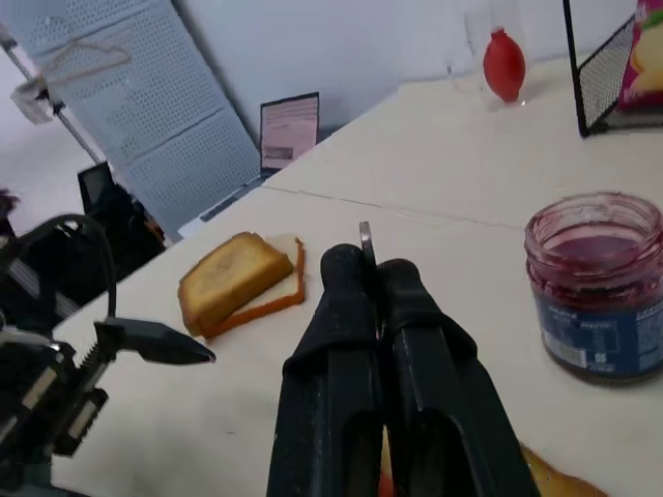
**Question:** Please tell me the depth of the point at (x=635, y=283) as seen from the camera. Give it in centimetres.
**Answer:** Its depth is about 16.6 centimetres.

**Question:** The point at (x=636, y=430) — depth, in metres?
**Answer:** Roughly 0.179 metres from the viewpoint.

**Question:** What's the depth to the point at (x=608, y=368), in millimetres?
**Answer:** 192 millimetres.

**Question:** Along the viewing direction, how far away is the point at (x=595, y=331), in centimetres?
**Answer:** Around 18.3 centimetres.

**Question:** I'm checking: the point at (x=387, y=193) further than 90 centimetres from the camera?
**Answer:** Nope.

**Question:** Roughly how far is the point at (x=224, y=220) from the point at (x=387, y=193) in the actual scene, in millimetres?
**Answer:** It comes to 314 millimetres.

